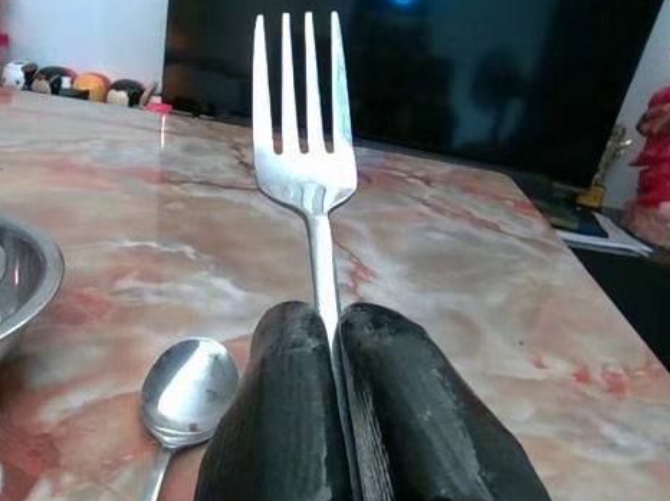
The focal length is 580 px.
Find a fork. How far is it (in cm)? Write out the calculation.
Location: (314, 181)
Endpoints: (259, 183), (355, 173)
Apparent span = sqrt((355 - 259)^2 + (183 - 173)^2) = 97 px
Physical span ≈ 2.2 cm
Depth = focal length * physical span / apparent span = 580 * 2.2 / 97 = 13.2 cm
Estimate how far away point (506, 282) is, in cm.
44.7
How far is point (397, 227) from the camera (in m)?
0.54
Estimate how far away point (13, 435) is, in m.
0.22
